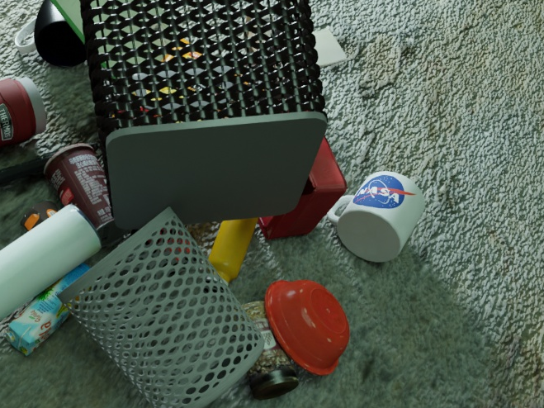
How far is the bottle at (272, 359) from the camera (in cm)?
90.7
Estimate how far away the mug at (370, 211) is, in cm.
105.2
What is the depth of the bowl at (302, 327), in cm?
92.3
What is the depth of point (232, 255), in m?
0.960
